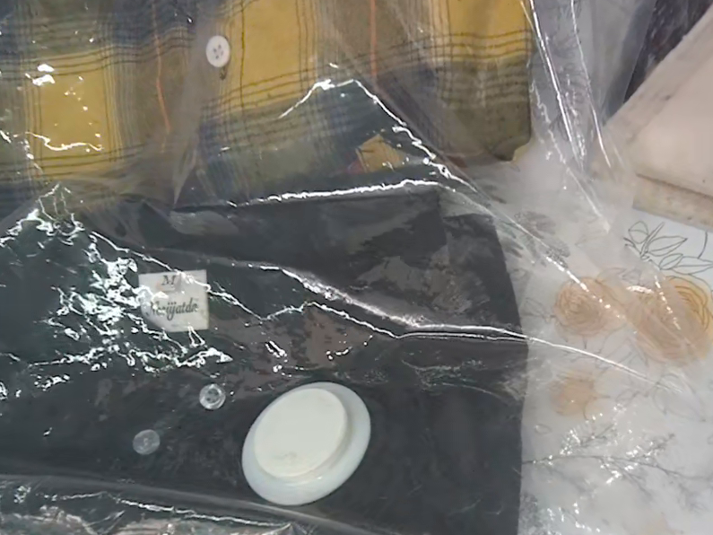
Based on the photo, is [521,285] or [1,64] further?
[1,64]

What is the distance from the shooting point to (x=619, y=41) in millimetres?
302

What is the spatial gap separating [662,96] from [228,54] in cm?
19.0

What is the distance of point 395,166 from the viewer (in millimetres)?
291

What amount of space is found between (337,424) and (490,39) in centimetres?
17.2

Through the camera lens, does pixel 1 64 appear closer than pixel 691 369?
No

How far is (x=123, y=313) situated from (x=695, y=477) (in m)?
0.274

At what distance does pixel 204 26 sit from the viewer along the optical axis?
31.0 cm

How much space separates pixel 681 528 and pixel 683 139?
15.5cm

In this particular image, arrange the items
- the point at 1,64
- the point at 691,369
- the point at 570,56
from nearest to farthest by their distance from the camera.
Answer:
the point at 691,369 → the point at 570,56 → the point at 1,64

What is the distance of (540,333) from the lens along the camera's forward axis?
0.278 meters

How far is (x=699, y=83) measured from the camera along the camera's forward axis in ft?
0.674

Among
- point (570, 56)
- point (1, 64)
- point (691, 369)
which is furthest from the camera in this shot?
point (1, 64)

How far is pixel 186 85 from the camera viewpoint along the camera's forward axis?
1.034 feet

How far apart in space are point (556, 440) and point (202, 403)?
164 mm

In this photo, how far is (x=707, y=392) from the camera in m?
0.251

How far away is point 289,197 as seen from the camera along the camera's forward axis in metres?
0.304

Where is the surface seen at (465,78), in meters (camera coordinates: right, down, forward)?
(0.051, -0.076, 0.278)

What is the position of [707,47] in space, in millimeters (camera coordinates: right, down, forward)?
(114, -66, 193)

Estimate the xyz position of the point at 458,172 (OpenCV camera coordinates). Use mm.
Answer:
(51, -41, 294)

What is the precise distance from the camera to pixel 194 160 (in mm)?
312

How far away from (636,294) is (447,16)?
0.469ft
